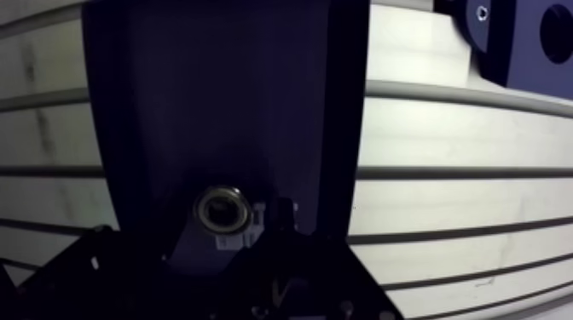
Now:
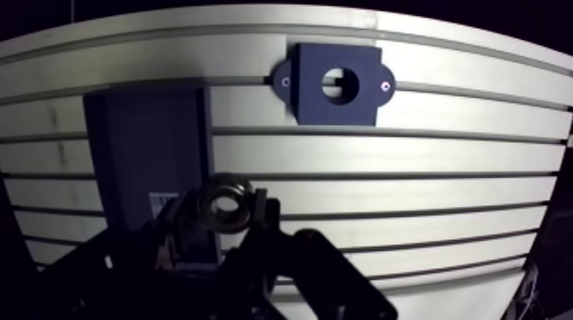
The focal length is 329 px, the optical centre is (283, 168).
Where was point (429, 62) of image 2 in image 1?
out of view
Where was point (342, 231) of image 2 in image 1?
[489, 250]
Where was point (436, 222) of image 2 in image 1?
out of view
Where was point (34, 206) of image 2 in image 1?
[8, 218]
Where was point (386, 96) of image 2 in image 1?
out of view
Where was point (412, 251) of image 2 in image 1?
[547, 267]
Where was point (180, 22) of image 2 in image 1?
out of view
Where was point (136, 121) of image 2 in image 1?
[192, 61]
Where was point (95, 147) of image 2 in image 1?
[103, 115]
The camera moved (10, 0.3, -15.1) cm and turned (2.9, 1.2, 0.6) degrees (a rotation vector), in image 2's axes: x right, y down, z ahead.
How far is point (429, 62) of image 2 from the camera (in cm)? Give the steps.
Match in image 1: out of view, so can't triangulate
Estimated depth ≈ 29.9 cm
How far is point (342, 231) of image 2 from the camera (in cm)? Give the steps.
Match in image 1: (489, 250)
Lens distortion: too large to triangulate
Estimated depth ≈ 37.4 cm
